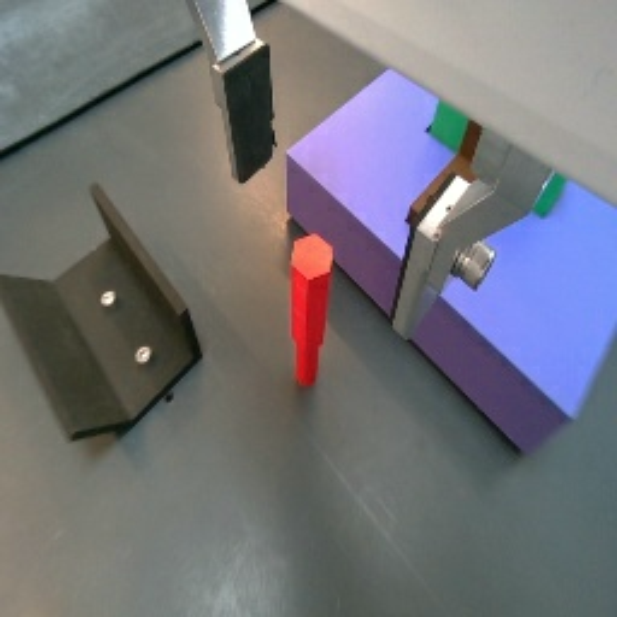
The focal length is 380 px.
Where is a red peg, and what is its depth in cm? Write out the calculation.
Location: (312, 259)
Opposite edges: (292, 309), (326, 309)
Apparent span = 326 - 292 = 34 px
True span ≈ 1.8 cm
Depth = focal length * true span / apparent span = 380 * 1.8 / 34 = 20.1 cm
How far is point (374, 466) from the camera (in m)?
0.243
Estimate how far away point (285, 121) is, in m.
0.391
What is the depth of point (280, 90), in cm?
41.4
